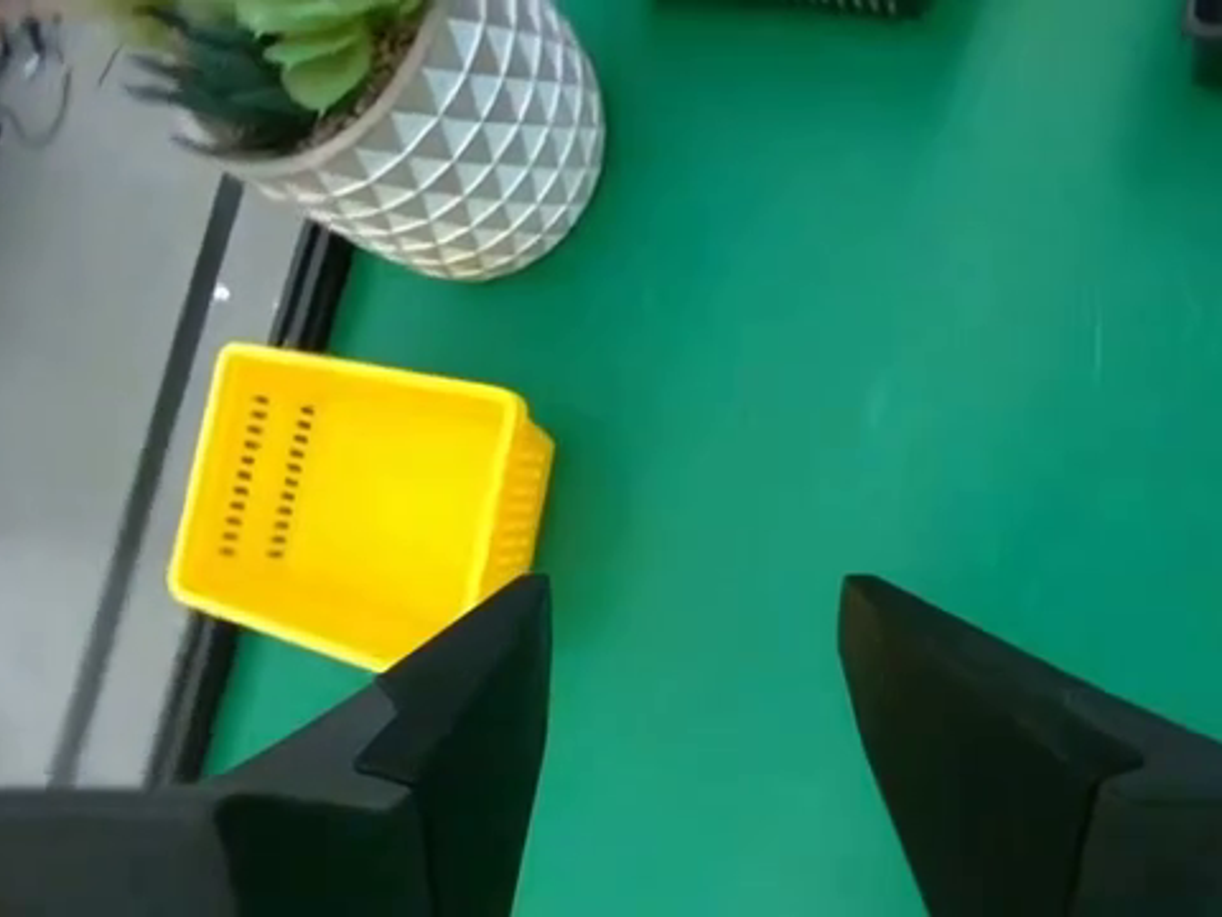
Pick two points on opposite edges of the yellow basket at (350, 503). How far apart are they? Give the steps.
True span ≈ 11.4 cm
Edge pixels: (330, 657), (395, 368)
Span in pixels = √((395 - 330)² + (657 - 368)²) = 296 px
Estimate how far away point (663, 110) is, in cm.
36.1
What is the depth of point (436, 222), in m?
0.32
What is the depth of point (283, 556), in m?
0.40
